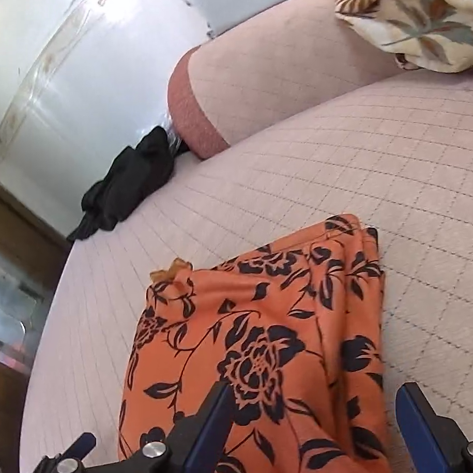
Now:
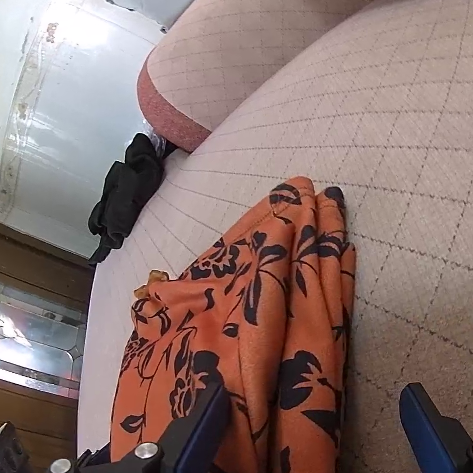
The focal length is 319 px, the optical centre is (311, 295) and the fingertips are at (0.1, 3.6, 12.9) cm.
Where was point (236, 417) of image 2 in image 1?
[320, 372]
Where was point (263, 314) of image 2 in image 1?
[336, 304]
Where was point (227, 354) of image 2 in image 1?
[302, 329]
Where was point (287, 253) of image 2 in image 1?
[344, 267]
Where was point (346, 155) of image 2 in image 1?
[378, 206]
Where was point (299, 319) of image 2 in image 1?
[354, 314]
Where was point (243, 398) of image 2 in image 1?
[324, 359]
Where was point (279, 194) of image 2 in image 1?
[334, 223]
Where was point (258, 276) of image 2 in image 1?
[329, 278]
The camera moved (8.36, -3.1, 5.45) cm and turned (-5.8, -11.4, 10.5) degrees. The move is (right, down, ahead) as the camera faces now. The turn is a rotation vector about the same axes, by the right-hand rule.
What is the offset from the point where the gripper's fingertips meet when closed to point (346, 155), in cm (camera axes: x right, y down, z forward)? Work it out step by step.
In image 1: (378, 206)
Lens distortion: significant, but it mostly cancels in the depth
Corrected for the turn = (378, 206) rotated by (5.8, 11.4, -10.5) degrees = (429, 145)
Parallax in x = 429 - 346 = 83 px
Pixels from centre = 429 - 311 = 118 px
Depth = (focal length * move right - pixels from centre * move ahead) / parallax = (319 * 8.36 - 118 * 5.45) / 83 = (2666.84 - 643.1) / 83 = 2023.74 / 83 = 24.4 cm
Right of the camera: about 2.9 cm
Down from the camera: about -11.6 cm
From the fingertips = (right, down, depth) - fingertips = (2.9, -11.6, 24.4) - (0.1, 3.6, 12.9) = (2.8, -15.2, 11.5) cm
Would closing now pinch that exact spot? no
